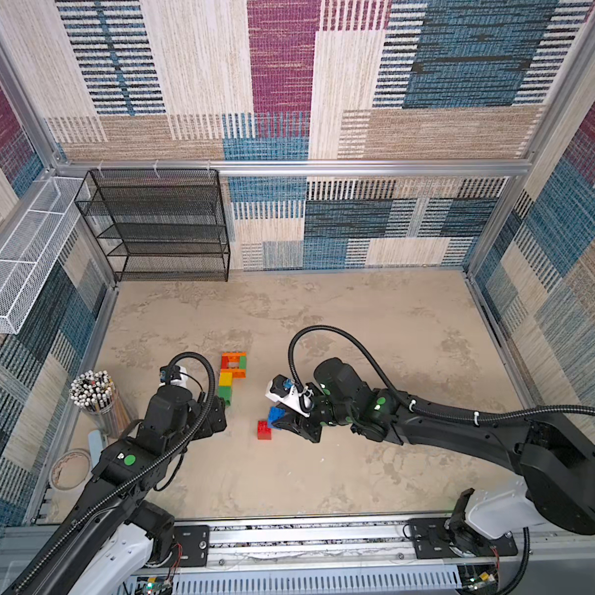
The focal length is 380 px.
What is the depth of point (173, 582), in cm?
71.8
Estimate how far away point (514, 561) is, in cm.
73.6
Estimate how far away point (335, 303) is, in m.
1.16
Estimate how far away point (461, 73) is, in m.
0.82
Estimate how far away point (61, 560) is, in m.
0.45
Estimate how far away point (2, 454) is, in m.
0.78
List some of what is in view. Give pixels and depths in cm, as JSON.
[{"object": "white cable duct", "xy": [447, 581], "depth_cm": 71.2}, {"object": "cup of pens", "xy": [95, 391], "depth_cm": 76.7}, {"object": "black wire mesh shelf", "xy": [151, 224], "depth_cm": 112.0}, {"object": "white wire mesh basket", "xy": [1, 301], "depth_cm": 71.6}, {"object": "circuit board with leds", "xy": [476, 578], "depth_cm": 72.3}]
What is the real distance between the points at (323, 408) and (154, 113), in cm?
75.4
